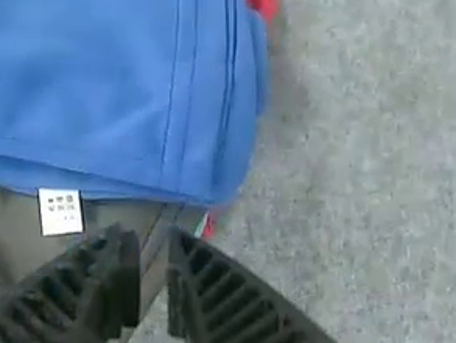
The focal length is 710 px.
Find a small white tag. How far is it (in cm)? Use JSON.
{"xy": [61, 212], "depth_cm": 25.2}
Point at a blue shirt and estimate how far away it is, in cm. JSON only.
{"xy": [5, 24], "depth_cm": 25.0}
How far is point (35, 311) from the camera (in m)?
0.107
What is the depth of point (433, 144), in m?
0.362
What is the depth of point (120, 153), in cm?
24.7
